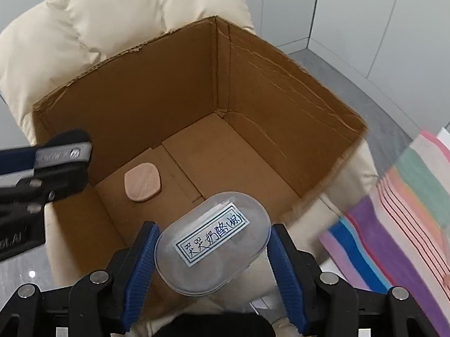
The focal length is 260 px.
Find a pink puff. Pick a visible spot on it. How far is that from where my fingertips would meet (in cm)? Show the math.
Where the fingertips would meet: at (212, 233), depth ≈ 12.9 cm
Pink puff: at (143, 182), depth ≈ 41.2 cm
Forward = object depth − fingertip depth = 41.2 − 12.9 = 28.3 cm
Right of the fingertips ≈ -11.2 cm
Down from the fingertips ≈ -0.5 cm
Total distance = √(forward² + right² + down²) = √(28.3² + (-11.2)² + (-0.5)²) = 30.4 cm
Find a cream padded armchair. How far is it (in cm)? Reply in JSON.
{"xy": [134, 10], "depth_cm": 39.3}
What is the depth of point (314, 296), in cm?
6.7
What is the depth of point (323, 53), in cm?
124.7
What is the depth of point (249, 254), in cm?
11.0
